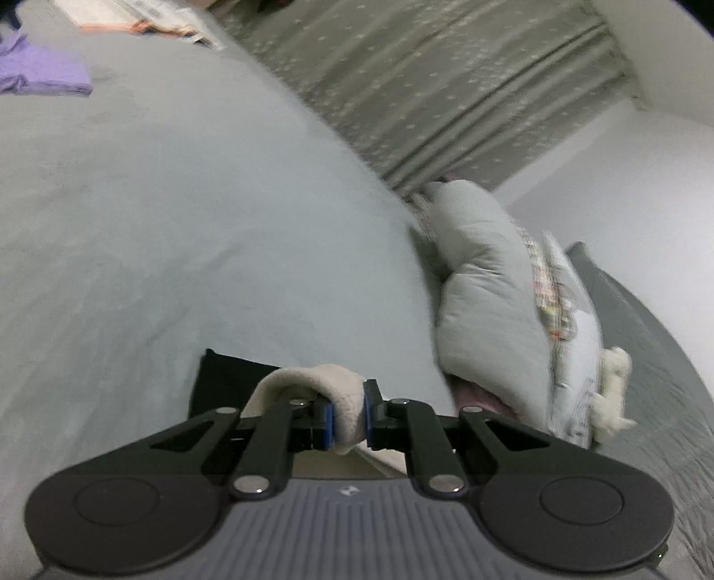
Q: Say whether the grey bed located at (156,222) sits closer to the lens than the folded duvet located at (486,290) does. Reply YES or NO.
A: YES
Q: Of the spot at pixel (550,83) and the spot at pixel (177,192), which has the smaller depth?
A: The spot at pixel (177,192)
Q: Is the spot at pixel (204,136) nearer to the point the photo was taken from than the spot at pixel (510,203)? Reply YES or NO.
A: YES
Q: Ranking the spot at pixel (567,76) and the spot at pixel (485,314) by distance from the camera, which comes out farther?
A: The spot at pixel (567,76)
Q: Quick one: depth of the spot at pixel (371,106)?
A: 187.3 cm
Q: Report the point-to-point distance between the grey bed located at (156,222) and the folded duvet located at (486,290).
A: 62.5 cm
